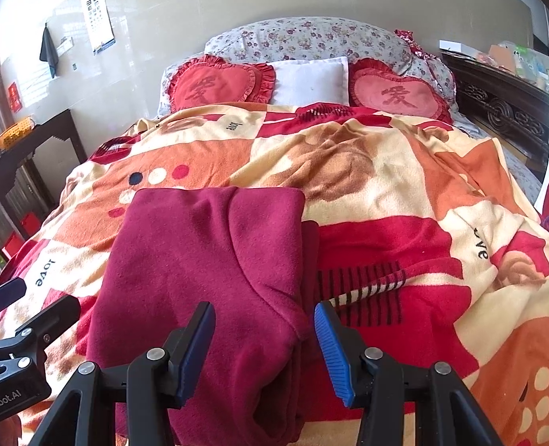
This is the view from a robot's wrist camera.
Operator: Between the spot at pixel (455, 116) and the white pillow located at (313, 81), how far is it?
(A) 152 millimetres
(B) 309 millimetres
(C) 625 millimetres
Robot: C
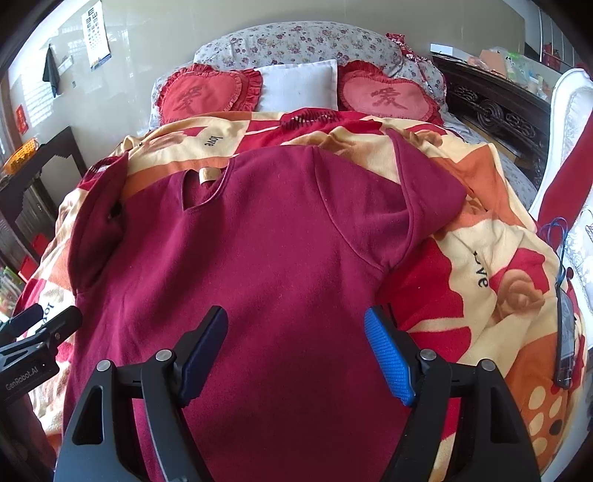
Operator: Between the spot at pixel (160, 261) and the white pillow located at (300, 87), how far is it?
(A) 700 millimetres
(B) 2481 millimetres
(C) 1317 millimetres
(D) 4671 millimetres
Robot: A
